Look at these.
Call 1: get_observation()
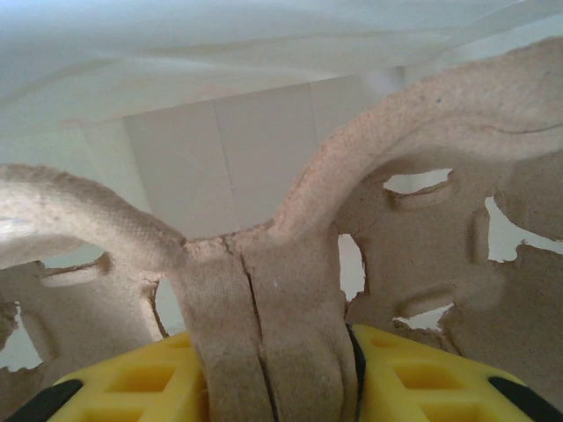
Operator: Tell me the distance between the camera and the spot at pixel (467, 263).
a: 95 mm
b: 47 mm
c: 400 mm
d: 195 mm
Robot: a: 95 mm
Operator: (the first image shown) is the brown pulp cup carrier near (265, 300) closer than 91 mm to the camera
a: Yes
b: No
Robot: a: Yes
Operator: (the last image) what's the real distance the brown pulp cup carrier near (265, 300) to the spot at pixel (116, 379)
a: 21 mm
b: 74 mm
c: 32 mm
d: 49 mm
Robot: c: 32 mm
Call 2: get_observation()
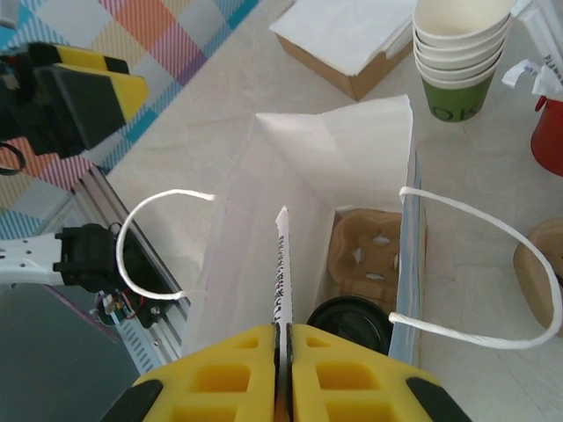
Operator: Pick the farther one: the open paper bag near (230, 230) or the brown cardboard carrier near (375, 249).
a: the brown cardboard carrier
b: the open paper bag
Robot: a: the brown cardboard carrier
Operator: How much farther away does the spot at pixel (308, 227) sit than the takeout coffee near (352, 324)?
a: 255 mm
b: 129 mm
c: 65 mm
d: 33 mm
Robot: c: 65 mm
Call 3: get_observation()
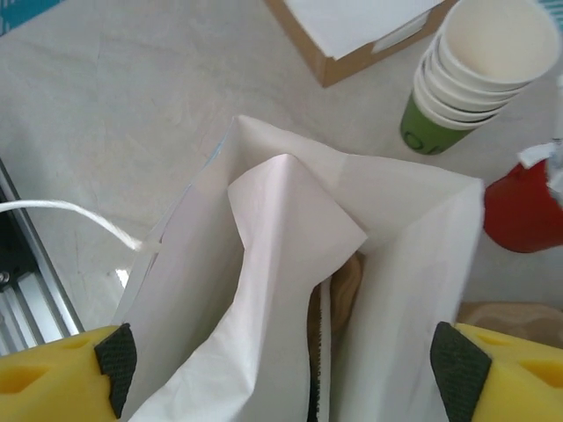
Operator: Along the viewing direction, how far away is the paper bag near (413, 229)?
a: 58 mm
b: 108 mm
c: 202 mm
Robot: c: 202 mm
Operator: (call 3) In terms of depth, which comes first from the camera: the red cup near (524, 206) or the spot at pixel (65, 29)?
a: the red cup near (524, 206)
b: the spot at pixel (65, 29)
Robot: a: the red cup near (524, 206)
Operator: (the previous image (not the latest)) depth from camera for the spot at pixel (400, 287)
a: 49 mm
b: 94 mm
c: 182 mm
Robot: c: 182 mm
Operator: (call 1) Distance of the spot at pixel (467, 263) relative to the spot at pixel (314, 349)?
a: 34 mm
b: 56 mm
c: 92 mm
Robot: b: 56 mm
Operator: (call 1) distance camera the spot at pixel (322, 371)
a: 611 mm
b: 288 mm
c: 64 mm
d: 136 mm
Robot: c: 64 mm
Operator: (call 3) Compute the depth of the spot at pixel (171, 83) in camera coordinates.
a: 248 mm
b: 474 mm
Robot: b: 474 mm
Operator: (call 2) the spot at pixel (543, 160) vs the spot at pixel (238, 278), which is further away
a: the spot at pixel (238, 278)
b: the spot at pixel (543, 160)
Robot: b: the spot at pixel (543, 160)
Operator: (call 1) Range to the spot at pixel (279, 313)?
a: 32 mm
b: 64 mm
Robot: b: 64 mm
